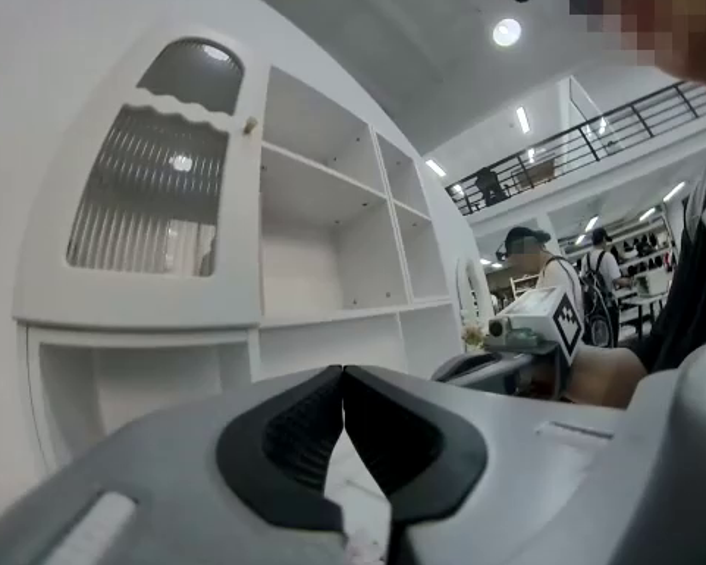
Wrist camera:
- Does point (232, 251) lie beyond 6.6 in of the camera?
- yes
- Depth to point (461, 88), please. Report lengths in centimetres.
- about 369.2 cm
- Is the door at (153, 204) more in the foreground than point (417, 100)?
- yes
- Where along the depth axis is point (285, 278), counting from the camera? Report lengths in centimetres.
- about 60.7 cm
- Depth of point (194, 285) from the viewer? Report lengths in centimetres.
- about 22.8 cm
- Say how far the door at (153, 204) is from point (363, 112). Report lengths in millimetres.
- about 1525 mm
